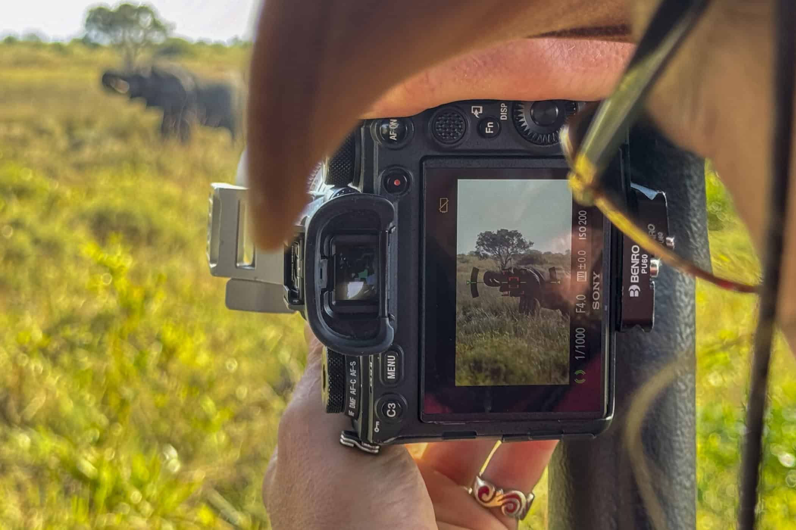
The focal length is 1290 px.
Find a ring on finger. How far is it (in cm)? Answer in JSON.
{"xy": [501, 498], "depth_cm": 41.6}
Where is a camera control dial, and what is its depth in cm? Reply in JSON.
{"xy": [542, 119], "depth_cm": 36.3}
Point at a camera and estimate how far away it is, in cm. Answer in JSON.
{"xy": [456, 275], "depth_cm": 36.3}
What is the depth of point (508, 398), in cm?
37.3
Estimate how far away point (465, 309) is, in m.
0.365
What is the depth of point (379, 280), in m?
0.362
